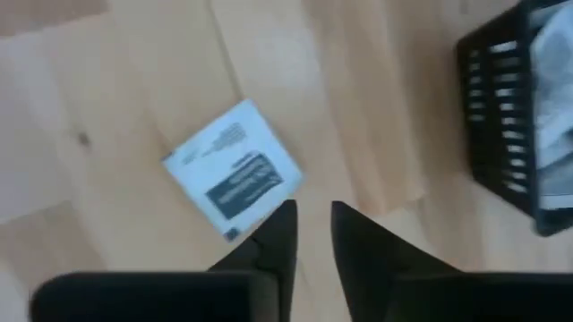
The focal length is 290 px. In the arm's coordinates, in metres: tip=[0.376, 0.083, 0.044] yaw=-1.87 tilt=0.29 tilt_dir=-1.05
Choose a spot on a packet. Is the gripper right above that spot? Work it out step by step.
Packet: pixel (232, 170)
Spot straight below the gripper: (290, 183)
Offset right in the image ≈ -0.031 m
Offset up in the image ≈ 0.009 m
Image right, in the arm's axes = (cos(yaw), sin(yaw)) = (cos(-1.87), sin(-1.87)) = (-0.295, -0.956)
Image up, in the arm's axes = (-sin(yaw), cos(yaw)) = (0.956, -0.295)
Move = offset right · image right + offset up · image up = -0.031 · (-0.295, -0.956) + 0.009 · (0.956, -0.295) = (0.018, 0.027) m
New position = tip + move = (0.376, 0.083) + (0.018, 0.027) = (0.394, 0.110) m
Length of the move = √(0.018² + 0.027²) = 0.032 m
Lined up (within 0.02 m)? 0.032 ≥ 0.02, so no
